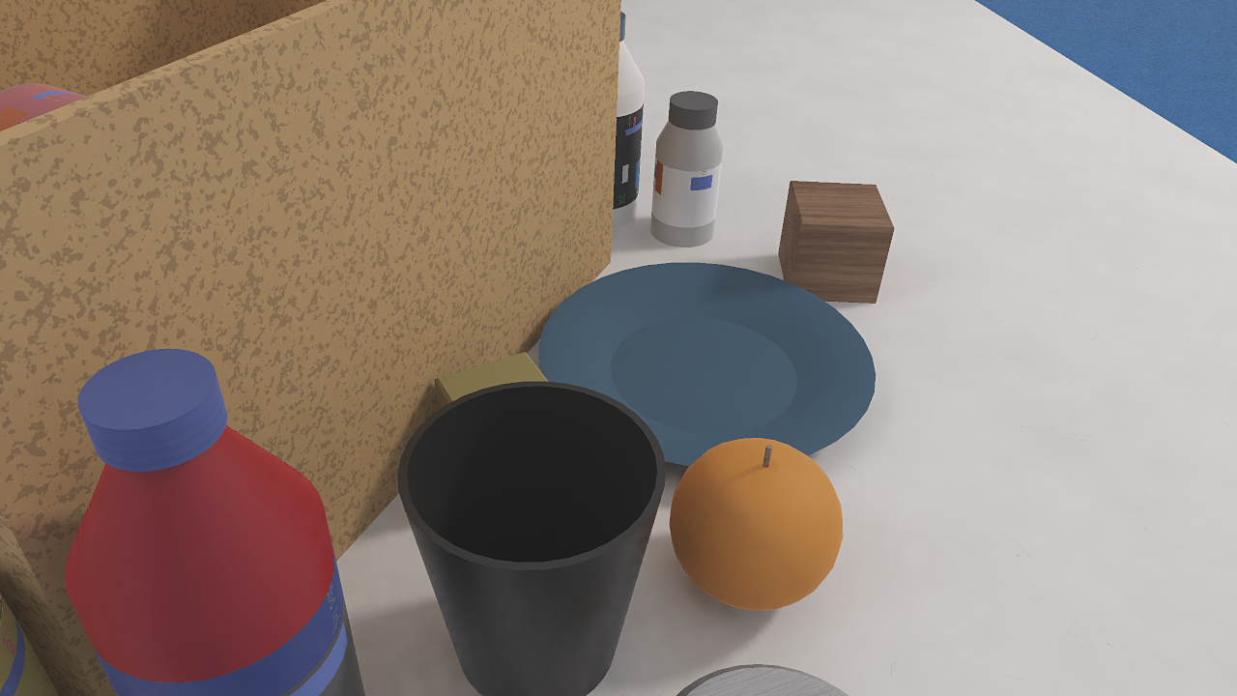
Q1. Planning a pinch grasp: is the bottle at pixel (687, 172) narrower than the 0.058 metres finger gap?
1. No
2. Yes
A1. 2.

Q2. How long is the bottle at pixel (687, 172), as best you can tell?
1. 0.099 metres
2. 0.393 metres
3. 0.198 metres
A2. 1.

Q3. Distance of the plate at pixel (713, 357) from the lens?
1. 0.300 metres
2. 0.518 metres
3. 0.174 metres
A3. 2.

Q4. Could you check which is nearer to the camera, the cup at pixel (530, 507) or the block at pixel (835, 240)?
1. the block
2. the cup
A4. 2.

